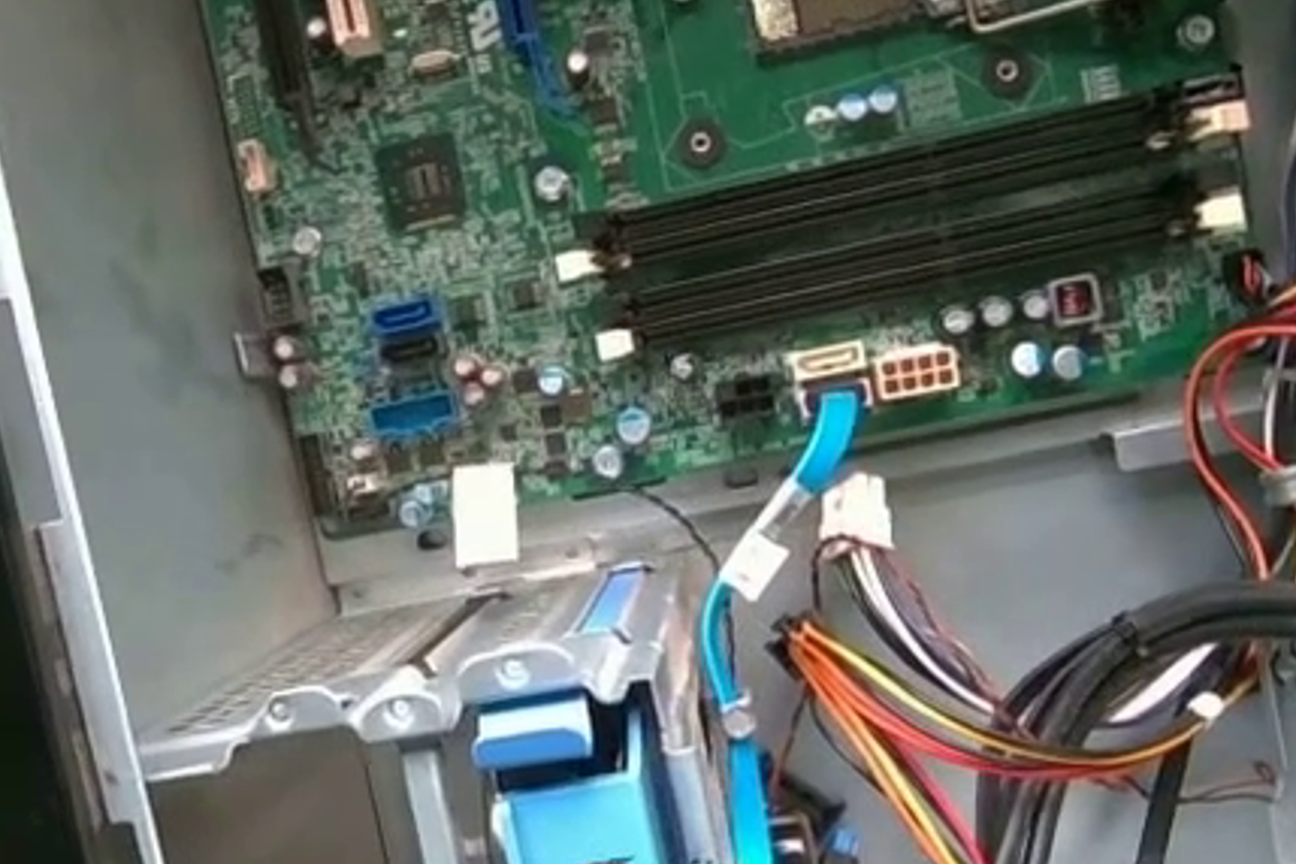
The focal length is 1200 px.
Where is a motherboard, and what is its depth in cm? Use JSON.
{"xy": [678, 95], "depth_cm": 30.1}
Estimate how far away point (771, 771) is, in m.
0.321
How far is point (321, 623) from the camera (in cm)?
32.1
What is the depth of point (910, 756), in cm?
25.9
